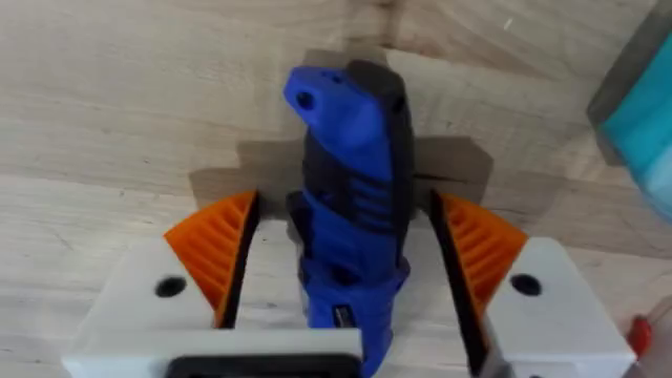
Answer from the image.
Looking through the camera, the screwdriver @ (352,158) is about 16 centimetres away.
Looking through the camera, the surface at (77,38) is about 15 centimetres away.
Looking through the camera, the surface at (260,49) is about 15 centimetres away.
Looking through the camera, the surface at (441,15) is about 14 centimetres away.
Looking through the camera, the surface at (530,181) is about 19 centimetres away.
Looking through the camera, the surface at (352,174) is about 16 centimetres away.
